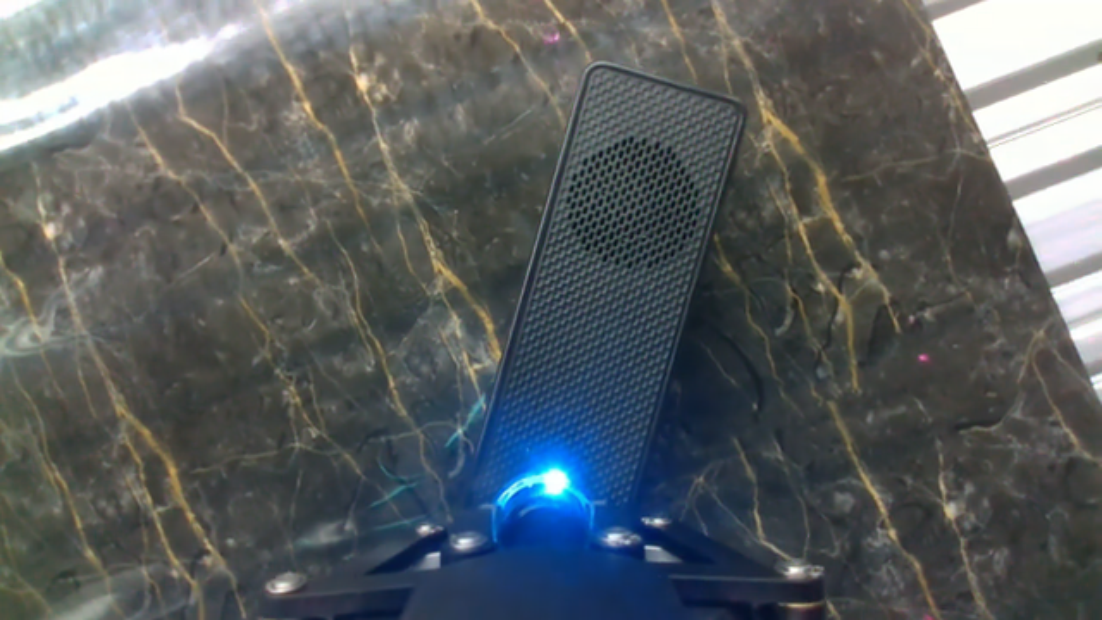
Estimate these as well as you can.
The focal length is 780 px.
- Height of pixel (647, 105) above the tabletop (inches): 2
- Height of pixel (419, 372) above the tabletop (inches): 0
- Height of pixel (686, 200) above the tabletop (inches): 2
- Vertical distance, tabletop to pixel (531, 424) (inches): 2
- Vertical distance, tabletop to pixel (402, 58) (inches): 0
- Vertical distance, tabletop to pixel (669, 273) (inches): 2
